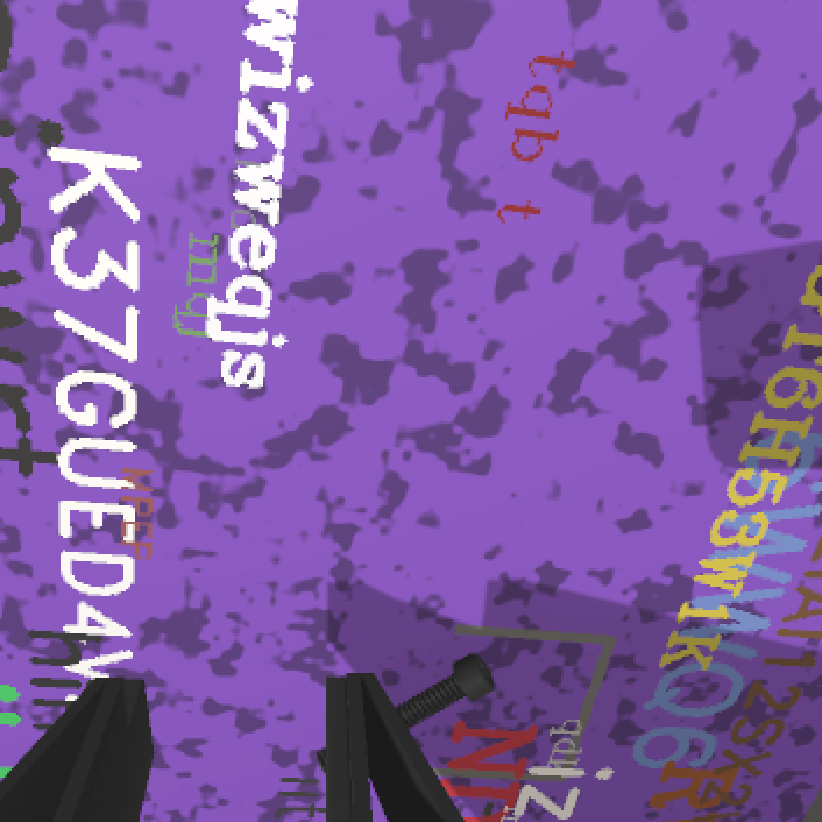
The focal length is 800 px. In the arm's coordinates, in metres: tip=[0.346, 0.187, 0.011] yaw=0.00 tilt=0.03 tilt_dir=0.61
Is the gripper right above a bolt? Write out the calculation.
Bolt: at (441, 695)
Going straight down, the gripper lands at: (254, 530)
Error right in the picture ≈ 0.033 m
Error up in the picture ≈ -0.033 m
Picture right, in the arm's axes = (cos(yaw), sin(yaw)) = (cos(0.00), sin(0.00)) = (1.000, 0.000)
Picture up, in the arm's axes = (-sin(yaw), cos(yaw)) = (0.000, 1.000)
Move = error right × picture right + error up × picture up = 0.033 × (1.000, 0.000) + (-0.033) × (0.000, 1.000) = (0.033, -0.033) m
Goal = tip + move = (0.346, 0.187) + (0.033, -0.033) = (0.379, 0.154) m
Length of the move = √(0.033² + (-0.033)²) = 0.047 m
Lined up (within 0.02 m)? 0.047 ≥ 0.02, so no
